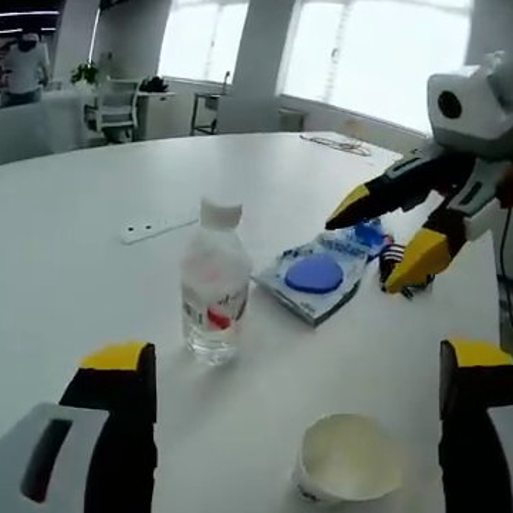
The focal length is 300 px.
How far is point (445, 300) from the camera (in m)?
0.455
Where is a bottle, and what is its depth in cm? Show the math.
Pixel: (212, 300)
Edges: (181, 277), (249, 287)
Apparent span = sqrt((249 - 181)^2 + (287 - 277)^2) = 69 px
Actual span ≈ 5.7 cm
Depth = focal length * actual span / apparent span = 300 * 5.7 / 69 = 24.8 cm
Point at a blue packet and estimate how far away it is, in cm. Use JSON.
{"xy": [316, 279], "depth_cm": 43.3}
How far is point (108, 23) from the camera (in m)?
4.473
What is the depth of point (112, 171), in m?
0.669
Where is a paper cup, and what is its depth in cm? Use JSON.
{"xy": [348, 458], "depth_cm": 15.5}
